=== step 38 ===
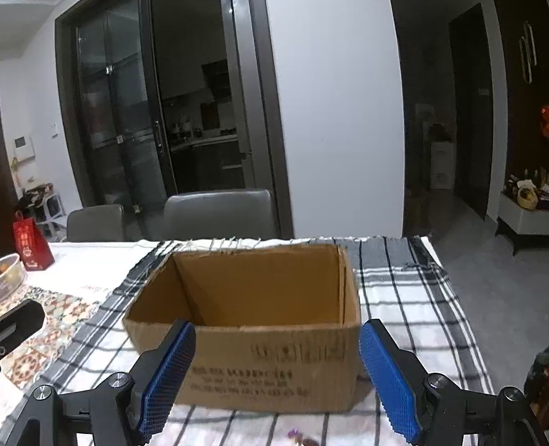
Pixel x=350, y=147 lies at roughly 4.3 ft from the camera.
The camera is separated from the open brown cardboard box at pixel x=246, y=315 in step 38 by 1.3 ft.
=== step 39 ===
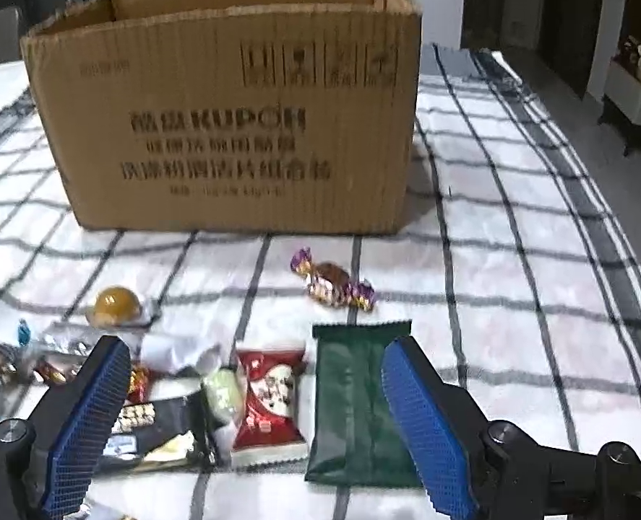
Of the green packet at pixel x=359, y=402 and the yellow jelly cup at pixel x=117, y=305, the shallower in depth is the green packet.
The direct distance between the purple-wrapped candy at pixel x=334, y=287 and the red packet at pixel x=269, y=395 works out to 0.3 ft.
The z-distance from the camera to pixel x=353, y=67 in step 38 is 3.8 ft.
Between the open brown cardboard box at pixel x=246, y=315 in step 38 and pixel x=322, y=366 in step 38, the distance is 0.6 ft.
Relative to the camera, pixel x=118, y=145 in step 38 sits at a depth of 5.5 ft.
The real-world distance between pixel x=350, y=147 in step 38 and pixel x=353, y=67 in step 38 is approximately 1.3 ft.
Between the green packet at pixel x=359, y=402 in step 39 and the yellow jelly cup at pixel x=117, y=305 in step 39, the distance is 0.5 ft.
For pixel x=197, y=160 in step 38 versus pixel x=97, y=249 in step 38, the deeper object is pixel x=197, y=160 in step 38.
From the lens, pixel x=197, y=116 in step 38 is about 12.2 ft away.
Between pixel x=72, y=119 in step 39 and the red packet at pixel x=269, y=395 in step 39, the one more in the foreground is the red packet at pixel x=269, y=395 in step 39.
